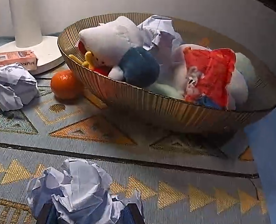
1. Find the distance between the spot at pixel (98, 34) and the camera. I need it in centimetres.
The spot at pixel (98, 34) sits about 18.4 centimetres away.
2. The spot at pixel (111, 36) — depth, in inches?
Maybe 7.2 inches.
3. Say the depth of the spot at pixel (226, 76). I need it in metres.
Its depth is about 0.194 metres.
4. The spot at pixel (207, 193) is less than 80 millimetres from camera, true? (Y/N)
N
